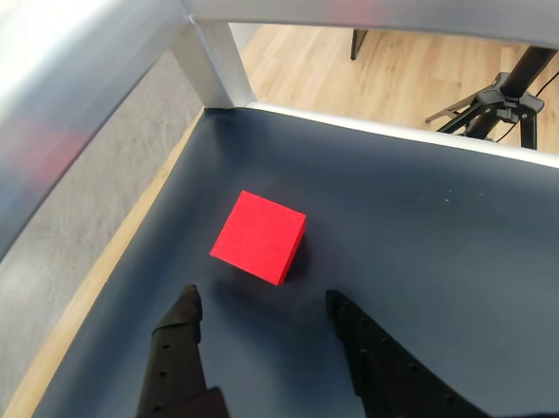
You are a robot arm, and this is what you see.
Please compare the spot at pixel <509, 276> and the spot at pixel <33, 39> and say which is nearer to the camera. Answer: I'd say the spot at pixel <33, 39>.
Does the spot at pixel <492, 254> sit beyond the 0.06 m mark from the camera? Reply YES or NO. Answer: YES
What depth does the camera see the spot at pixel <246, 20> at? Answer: I'd say 0.120 m.
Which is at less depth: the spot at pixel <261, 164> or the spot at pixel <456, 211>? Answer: The spot at pixel <456, 211> is closer to the camera.
